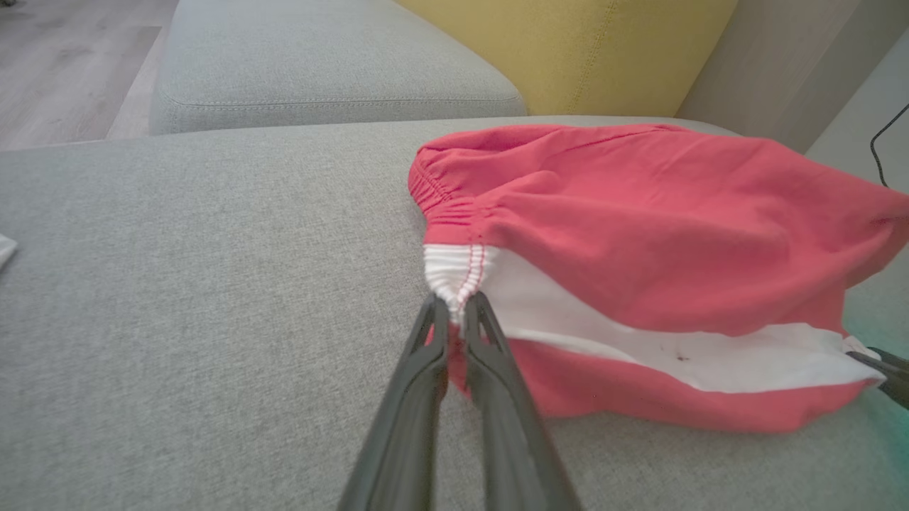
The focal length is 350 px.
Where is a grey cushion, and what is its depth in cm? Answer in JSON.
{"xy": [279, 62], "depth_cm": 45.2}
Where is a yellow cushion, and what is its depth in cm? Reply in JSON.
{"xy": [598, 57], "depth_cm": 52.8}
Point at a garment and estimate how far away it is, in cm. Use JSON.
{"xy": [664, 245], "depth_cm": 13.9}
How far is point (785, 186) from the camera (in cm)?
17.7
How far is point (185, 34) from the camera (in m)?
0.515
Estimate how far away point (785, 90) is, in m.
0.525
